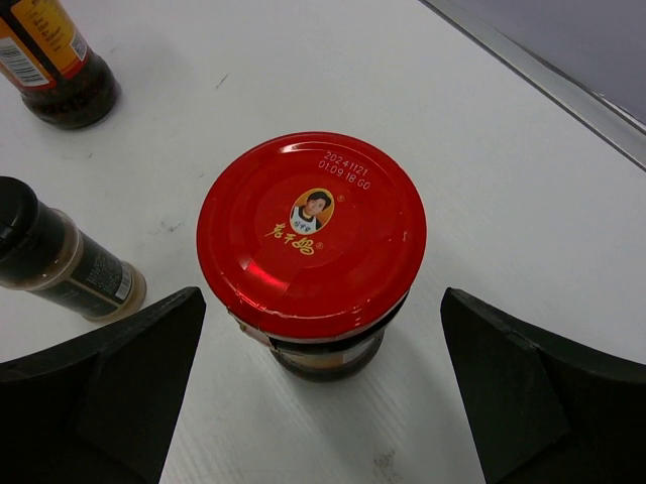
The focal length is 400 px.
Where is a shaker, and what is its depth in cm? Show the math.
Location: (61, 264)
Edge pixels: (31, 292), (79, 229)
Size in the image = √((79 - 31)² + (292 - 229)²) = 79 px
Physical size ≈ 3.4 cm
Distance from the camera = focal length × physical size / size in the image = 400 × 3.4 / 79 = 17.2 cm
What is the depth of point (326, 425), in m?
0.210
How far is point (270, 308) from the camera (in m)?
0.100
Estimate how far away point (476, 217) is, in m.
0.258
